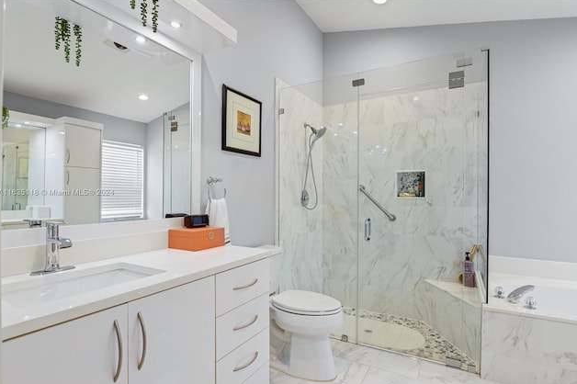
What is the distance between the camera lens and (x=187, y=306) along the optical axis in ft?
3.83

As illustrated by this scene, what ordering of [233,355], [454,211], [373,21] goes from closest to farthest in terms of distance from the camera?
[233,355]
[454,211]
[373,21]

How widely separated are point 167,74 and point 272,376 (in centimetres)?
191

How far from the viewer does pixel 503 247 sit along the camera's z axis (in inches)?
111

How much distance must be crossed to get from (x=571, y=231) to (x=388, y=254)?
145cm

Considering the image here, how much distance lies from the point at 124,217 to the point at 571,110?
3.32 m

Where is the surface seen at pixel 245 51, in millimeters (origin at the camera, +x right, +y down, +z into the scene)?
(-302, -992, 2312)

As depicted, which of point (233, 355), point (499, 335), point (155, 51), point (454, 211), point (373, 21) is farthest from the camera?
point (373, 21)

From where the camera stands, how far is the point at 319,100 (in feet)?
9.88

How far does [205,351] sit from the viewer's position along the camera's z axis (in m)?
1.25

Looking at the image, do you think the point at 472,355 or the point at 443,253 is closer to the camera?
the point at 472,355

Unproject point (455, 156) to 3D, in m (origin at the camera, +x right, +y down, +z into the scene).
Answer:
(1.25, -0.26, 2.43)

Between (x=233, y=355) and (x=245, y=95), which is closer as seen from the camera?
(x=233, y=355)

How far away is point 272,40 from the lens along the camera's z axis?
2632 millimetres

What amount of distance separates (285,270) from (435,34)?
2639 millimetres

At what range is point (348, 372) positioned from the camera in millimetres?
2117

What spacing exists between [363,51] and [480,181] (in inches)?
73.2

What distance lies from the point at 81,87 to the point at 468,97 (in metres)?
2.42

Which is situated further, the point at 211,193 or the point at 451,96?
the point at 451,96

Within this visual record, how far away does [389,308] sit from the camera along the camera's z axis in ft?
9.06

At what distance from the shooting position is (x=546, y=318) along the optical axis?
189cm

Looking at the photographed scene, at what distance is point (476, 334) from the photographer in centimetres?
211

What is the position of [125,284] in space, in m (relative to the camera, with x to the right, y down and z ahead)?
(-0.52, 0.29, 1.03)
